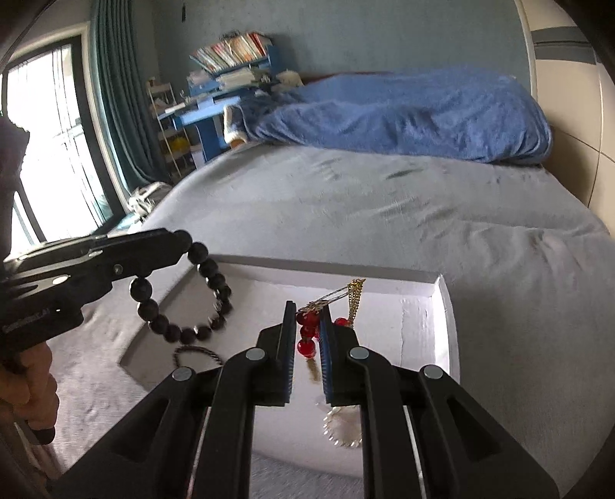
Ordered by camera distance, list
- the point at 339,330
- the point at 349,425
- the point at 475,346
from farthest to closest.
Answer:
the point at 475,346, the point at 349,425, the point at 339,330

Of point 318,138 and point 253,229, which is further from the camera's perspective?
point 318,138

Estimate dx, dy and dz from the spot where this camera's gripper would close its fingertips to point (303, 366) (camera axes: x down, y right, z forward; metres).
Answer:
(0.066, -0.002, 0.065)

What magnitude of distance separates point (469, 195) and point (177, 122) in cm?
179.1

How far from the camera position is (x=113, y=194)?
5.019 ft

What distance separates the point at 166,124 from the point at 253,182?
5.871 feet

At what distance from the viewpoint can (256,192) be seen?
55.1 centimetres

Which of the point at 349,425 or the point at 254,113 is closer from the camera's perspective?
the point at 349,425

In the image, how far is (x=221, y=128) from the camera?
177.1cm

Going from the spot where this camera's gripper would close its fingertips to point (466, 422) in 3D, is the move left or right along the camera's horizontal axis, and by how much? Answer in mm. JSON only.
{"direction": "right", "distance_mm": 46}

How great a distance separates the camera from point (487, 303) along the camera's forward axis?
204 millimetres

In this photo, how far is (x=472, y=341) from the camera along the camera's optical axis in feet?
0.577

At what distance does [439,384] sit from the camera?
57mm

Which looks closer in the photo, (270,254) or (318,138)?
(270,254)

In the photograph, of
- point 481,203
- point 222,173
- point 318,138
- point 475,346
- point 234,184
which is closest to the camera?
point 475,346

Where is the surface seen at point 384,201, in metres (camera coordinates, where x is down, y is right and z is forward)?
(-0.096, 0.153, 0.425)

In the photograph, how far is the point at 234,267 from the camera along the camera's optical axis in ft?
0.963

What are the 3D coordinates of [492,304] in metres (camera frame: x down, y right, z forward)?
(0.060, 0.212, 0.200)

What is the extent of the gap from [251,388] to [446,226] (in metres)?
0.376

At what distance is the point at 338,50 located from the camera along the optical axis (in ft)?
3.823

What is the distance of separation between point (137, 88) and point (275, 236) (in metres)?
2.079

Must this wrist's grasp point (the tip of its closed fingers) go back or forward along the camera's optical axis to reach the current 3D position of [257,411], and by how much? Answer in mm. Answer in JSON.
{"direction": "forward", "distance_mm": 33}

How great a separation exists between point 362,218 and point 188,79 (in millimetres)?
1943

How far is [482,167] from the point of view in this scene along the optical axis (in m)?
0.550

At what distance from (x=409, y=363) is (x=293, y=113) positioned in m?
0.979

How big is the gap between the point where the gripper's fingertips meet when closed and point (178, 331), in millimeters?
85

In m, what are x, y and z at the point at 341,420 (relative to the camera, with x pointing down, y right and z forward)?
(0.127, 0.028, 0.143)
